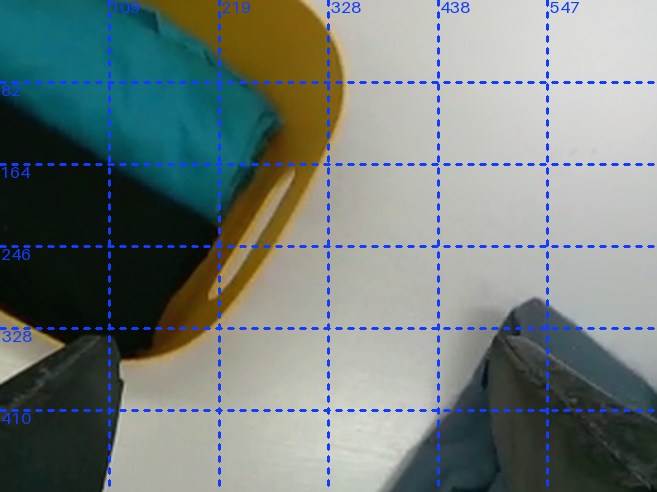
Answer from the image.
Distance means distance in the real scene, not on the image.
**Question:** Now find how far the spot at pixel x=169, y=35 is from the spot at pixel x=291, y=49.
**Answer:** 8.0cm.

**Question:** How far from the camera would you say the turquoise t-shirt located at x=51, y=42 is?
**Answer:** 44.8cm.

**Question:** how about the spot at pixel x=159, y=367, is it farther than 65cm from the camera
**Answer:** No.

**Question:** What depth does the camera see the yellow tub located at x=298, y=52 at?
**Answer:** 44.0cm.

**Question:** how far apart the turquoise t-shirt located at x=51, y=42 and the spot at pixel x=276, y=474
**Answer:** 26.5cm.

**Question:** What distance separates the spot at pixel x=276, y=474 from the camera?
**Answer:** 47.9cm.

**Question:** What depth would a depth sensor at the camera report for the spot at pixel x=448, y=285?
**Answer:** 53.5cm.

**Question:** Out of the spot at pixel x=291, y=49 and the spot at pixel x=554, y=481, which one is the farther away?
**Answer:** The spot at pixel x=291, y=49.

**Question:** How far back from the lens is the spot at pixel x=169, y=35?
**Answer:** 47.9cm.

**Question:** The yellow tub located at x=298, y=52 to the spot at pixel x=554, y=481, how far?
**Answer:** 36.3cm.

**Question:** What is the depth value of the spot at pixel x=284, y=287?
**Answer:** 50.5cm.

